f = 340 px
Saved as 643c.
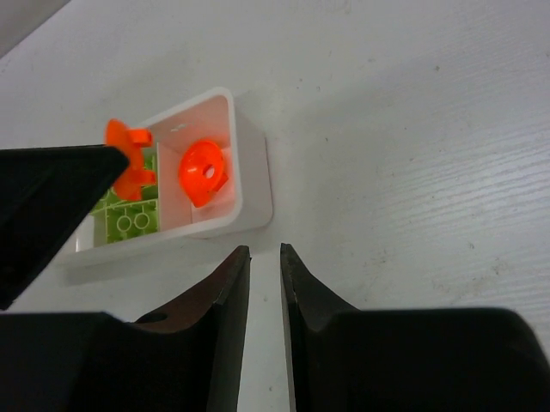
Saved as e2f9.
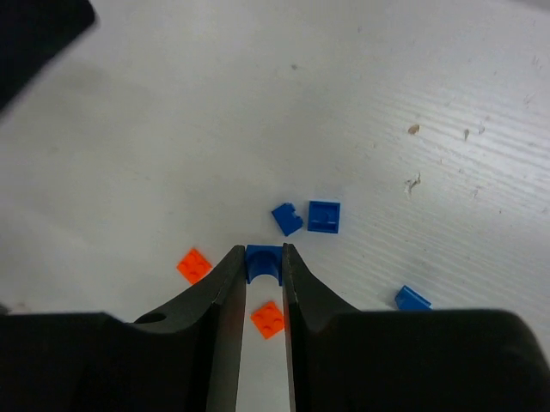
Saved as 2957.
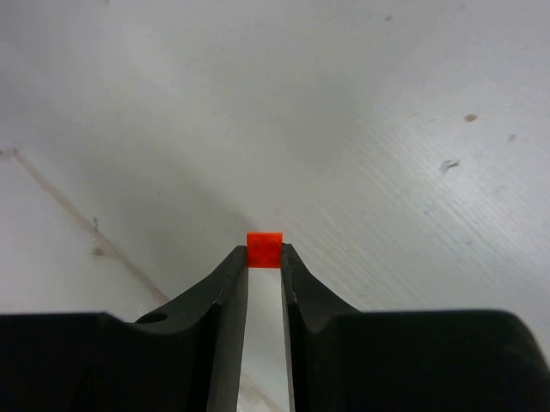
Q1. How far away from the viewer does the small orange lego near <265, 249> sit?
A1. roughly 144 millimeters

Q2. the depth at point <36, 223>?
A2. roughly 217 millimeters

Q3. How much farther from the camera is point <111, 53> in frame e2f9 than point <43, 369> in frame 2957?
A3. 175 millimeters

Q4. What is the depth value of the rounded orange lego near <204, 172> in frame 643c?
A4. roughly 283 millimeters

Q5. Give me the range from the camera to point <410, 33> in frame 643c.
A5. roughly 240 millimeters

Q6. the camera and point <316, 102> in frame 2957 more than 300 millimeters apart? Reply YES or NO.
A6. NO

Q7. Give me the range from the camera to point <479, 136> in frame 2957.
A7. roughly 186 millimeters

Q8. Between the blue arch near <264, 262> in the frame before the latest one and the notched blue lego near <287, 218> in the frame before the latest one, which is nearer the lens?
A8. the blue arch

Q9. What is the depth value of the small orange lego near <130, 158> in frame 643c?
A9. roughly 184 millimeters

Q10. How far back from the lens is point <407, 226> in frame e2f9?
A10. roughly 173 millimeters

